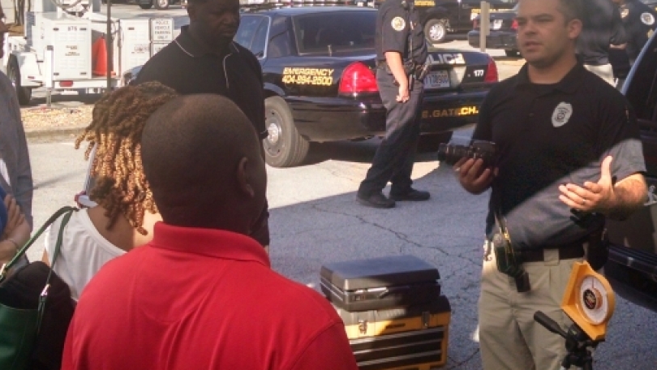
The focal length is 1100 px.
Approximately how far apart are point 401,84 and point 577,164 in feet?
17.1

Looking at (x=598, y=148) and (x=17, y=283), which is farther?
(x=598, y=148)

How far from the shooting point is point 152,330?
182 centimetres

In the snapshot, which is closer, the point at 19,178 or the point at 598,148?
the point at 598,148

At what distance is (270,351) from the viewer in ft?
5.46

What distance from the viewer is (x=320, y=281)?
565cm

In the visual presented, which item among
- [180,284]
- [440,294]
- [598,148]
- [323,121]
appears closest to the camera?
[180,284]

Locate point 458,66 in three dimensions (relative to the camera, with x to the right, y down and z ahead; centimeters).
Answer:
(133, -121, 1116)

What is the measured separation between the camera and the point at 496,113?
3.81 metres

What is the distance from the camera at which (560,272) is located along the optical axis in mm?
3622

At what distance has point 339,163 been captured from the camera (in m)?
11.4

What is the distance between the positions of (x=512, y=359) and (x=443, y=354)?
5.81 ft

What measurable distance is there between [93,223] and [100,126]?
0.95ft

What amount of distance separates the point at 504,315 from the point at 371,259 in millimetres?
1948

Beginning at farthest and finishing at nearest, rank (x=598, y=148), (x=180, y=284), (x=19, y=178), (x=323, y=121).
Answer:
(x=323, y=121) → (x=19, y=178) → (x=598, y=148) → (x=180, y=284)

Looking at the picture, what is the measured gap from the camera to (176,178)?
71.3 inches

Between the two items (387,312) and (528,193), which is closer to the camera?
(528,193)

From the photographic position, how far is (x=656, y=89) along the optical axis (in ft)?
16.9

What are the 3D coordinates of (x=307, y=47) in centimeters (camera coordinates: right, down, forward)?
(-22, -145, 1152)

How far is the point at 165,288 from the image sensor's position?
1814mm

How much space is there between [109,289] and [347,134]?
908 centimetres

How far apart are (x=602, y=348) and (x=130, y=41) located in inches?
425

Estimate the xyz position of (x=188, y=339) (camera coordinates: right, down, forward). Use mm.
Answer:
(-221, 244, 1754)
